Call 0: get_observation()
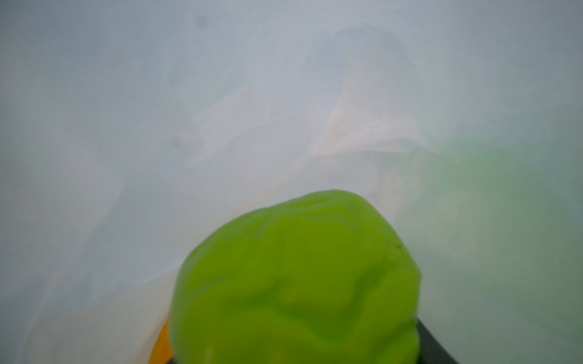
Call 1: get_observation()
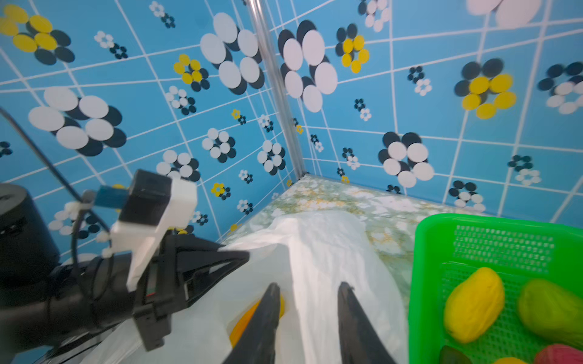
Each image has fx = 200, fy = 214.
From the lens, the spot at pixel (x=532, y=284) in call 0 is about 167 mm away.
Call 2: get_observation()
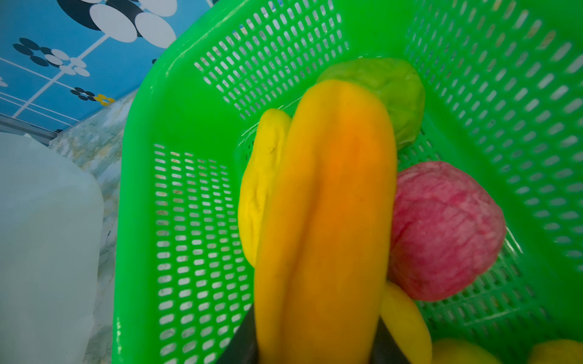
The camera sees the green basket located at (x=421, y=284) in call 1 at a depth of 313 mm.
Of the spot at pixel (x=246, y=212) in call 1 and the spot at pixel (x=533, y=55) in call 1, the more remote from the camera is the spot at pixel (x=246, y=212) in call 1.
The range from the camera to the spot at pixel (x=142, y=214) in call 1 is 156 mm.
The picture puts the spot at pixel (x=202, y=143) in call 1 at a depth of 655 mm.
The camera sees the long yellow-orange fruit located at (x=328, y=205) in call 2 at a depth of 64 mm.
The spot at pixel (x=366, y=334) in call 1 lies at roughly 65 mm from the camera.
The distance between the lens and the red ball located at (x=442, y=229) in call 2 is 96 mm.
